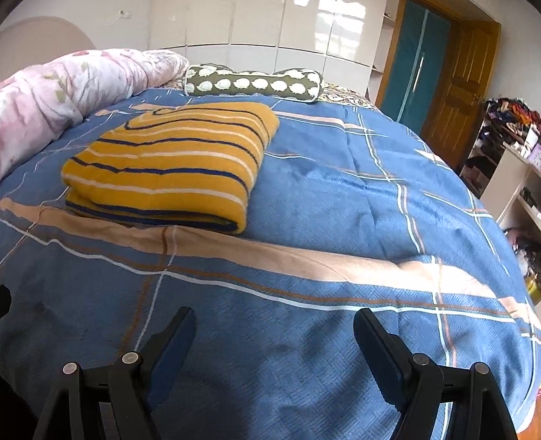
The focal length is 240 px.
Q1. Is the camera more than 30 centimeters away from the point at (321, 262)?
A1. no

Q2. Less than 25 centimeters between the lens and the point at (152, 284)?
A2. yes

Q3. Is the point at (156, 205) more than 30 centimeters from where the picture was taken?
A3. no

